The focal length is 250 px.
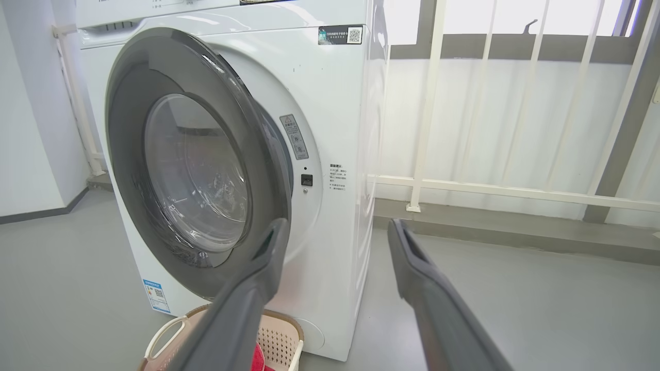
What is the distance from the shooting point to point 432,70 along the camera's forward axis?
1.026m

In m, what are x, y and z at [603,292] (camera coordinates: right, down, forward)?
(0.921, 0.371, 0.783)

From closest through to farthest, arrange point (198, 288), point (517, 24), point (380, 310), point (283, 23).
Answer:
point (283, 23) < point (198, 288) < point (380, 310) < point (517, 24)

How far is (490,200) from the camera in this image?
4.083 feet

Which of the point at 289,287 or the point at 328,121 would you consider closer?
the point at 328,121

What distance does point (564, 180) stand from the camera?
1.109 metres

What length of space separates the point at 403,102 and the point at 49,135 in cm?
179.1

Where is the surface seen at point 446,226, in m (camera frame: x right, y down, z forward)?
(0.539, 0.202, 1.137)

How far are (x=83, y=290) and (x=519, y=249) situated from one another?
1666mm

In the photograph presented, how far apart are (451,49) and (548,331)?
1.053m

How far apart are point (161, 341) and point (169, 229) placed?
0.225m

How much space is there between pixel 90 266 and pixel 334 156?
1.128 metres

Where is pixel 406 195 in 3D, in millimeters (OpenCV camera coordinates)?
(399, 67, 1289)

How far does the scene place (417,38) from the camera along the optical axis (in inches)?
41.38

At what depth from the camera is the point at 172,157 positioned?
1.863 ft

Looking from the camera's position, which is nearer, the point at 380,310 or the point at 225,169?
the point at 225,169

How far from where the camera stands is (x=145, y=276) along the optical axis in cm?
66.5

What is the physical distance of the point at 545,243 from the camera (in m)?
1.058

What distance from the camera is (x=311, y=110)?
1.343 ft

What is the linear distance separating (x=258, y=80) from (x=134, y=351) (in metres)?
0.726

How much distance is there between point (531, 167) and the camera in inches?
44.14

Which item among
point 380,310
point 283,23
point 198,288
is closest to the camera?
point 283,23
